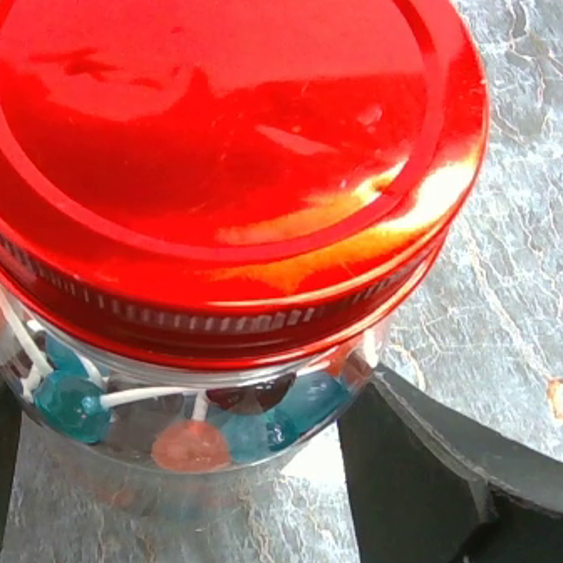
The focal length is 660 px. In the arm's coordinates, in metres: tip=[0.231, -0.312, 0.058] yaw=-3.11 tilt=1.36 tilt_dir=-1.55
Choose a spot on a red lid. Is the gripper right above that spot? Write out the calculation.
Red lid: pixel (211, 98)
Going straight down, the gripper lands at: (183, 366)
Error right in the image: about 0.002 m
Error up in the image: about -0.003 m
Image right, in the arm's axes = (cos(yaw), sin(yaw)) = (cos(-3.11), sin(-3.11)) = (-1.000, -0.032)
Image up, in the arm's axes = (-sin(yaw), cos(yaw)) = (0.032, -1.000)
Move = error right * image right + error up * image up = 0.002 * (-1.000, -0.032) + (-0.003) * (0.032, -1.000) = (-0.002, 0.003) m
Target = tip + move = (0.231, -0.312) + (-0.002, 0.003) = (0.229, -0.309) m
Length of the move = sqrt((-0.002)^2 + 0.003^2) = 0.004 m
Lined up (within 0.02 m)? 0.004 < 0.02, so yes
